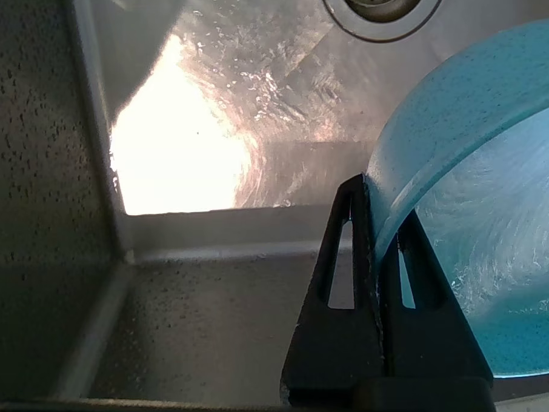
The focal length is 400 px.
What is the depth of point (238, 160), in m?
0.352
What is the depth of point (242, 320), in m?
0.318
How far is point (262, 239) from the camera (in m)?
0.386
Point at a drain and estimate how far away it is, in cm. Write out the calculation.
Pixel: (380, 13)
Edge pixels: (329, 13), (432, 13)
Size in pixels = 432 − 329 = 103 px
Actual size ≈ 9.1 cm
Distance = focal length × actual size ÷ size in pixels = 400 × 9.1 ÷ 103 = 35.3 cm
